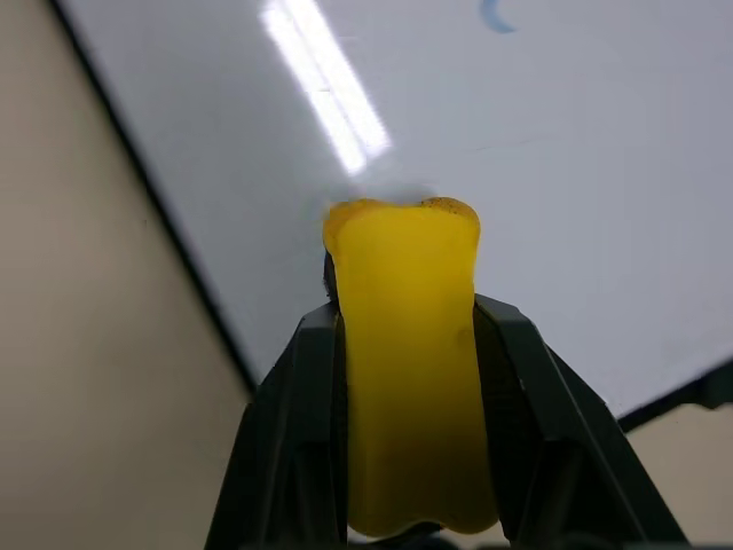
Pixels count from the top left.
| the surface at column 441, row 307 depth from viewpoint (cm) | 9 |
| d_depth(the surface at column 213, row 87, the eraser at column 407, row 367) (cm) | 3 |
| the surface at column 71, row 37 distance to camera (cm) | 11 |
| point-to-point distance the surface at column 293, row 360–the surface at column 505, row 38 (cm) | 11 |
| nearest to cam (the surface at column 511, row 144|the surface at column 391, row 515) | surface at column 391, row 515 |
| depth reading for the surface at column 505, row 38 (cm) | 12 |
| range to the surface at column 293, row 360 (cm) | 7 |
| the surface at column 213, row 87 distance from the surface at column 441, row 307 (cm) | 8 |
